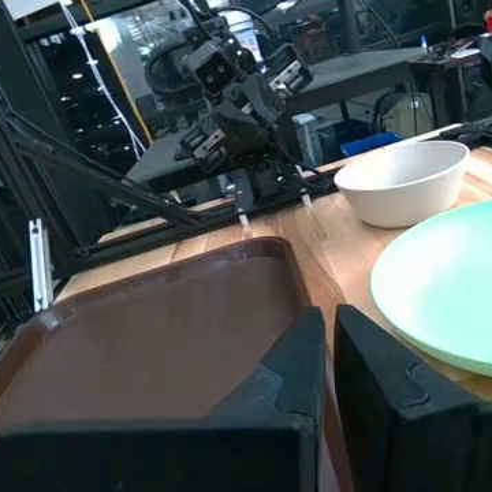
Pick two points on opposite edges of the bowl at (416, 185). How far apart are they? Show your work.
Actual size ≈ 13.5 cm
Edge pixels: (350, 202), (463, 164)
Apparent size = sqrt((463 - 350)^2 + (202 - 164)^2) = 119 px
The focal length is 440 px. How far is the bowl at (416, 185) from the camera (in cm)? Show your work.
Depth = focal length * actual size / apparent size = 440 * 13.5 / 119 = 49.9 cm
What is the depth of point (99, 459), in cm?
3.5
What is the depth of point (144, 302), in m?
0.563
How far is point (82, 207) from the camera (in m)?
0.862
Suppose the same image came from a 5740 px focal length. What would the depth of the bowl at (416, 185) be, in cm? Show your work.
Depth = focal length * actual size / apparent size = 5740 * 13.5 / 119 = 651.2 cm
